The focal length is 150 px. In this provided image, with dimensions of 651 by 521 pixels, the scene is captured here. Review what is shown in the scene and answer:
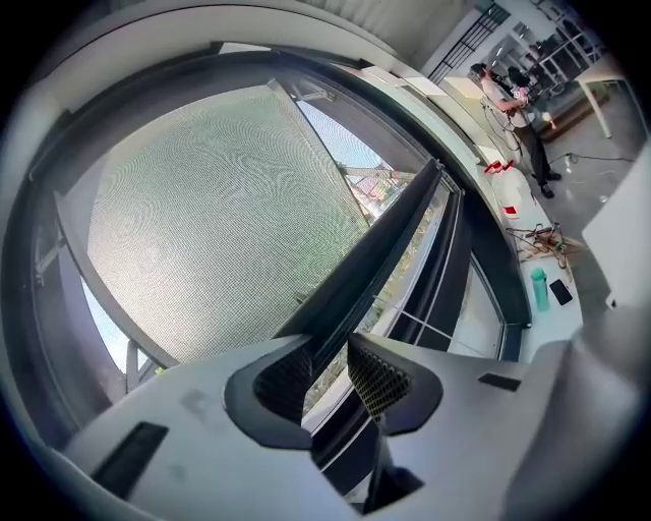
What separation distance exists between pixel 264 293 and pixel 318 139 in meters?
0.55

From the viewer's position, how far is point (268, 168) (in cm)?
41.9

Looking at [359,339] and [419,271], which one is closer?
[359,339]

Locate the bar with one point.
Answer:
(397,233)

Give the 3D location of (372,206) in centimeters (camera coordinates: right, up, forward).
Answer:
(16.4, 20.0, 54.6)

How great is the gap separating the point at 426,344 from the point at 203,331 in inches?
18.76

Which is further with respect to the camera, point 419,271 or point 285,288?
point 285,288

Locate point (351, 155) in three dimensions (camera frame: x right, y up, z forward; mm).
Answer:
(78, 359, 467)

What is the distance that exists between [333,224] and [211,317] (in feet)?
1.61

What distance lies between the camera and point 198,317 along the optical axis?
31.0 centimetres

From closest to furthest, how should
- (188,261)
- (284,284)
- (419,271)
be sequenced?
(419,271)
(188,261)
(284,284)

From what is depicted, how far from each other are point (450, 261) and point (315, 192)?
1.533ft

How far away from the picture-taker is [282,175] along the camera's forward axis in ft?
1.47

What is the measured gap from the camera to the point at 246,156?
1.239 ft

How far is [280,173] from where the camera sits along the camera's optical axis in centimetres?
44.3

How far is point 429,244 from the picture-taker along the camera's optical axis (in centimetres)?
22.1

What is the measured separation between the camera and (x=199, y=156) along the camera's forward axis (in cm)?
29.9

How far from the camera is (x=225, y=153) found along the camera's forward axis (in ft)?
1.11
